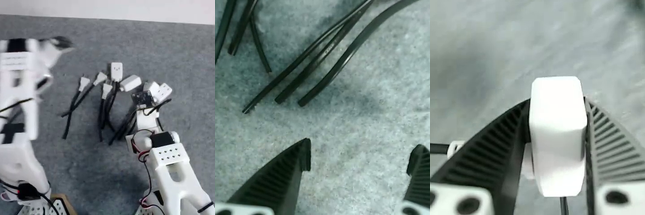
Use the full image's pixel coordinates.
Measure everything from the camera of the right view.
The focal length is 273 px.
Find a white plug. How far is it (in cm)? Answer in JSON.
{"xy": [555, 136], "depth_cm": 11.4}
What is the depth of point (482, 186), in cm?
8.1
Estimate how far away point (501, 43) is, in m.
0.19
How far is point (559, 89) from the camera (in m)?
0.13
